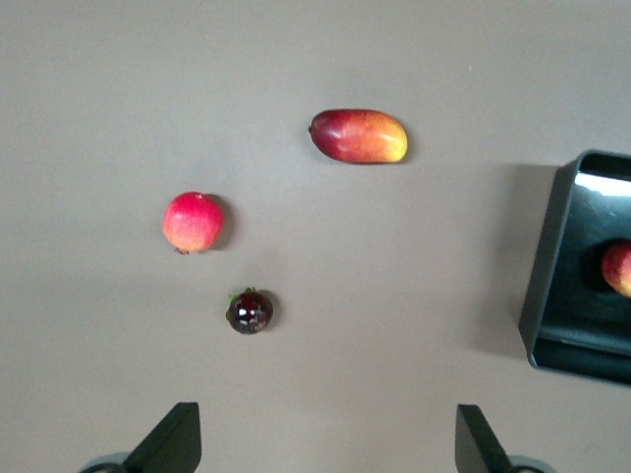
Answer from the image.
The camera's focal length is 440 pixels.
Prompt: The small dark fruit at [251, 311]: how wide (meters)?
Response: 0.061

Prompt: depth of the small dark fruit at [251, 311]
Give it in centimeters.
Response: 58.4

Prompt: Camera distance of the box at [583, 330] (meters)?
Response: 0.566

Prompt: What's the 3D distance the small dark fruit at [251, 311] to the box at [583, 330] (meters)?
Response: 0.441

